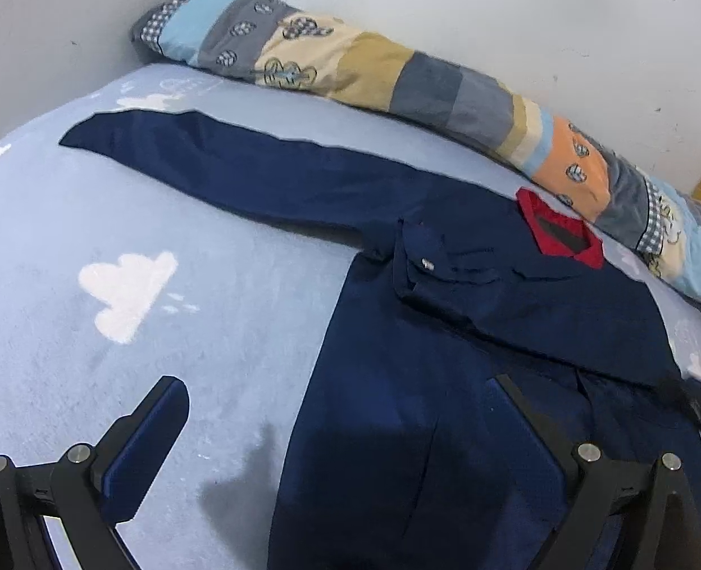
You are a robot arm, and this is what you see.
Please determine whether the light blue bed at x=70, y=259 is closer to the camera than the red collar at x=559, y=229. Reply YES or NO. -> YES
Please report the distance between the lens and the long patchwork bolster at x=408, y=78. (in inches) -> 21.4 in
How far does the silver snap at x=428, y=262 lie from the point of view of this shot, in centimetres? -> 33.4 cm
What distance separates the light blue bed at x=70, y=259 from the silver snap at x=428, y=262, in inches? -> 13.7 in
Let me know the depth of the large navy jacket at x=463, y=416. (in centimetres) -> 22.8 cm
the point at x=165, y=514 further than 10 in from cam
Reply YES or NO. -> NO
